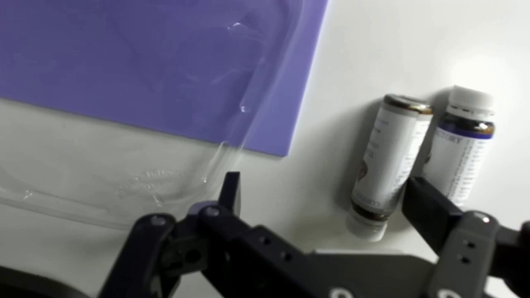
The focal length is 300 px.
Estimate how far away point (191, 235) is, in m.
0.110
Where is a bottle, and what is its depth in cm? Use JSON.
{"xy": [386, 162], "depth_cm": 14.8}
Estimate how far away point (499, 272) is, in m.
0.116
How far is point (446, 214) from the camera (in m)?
0.125
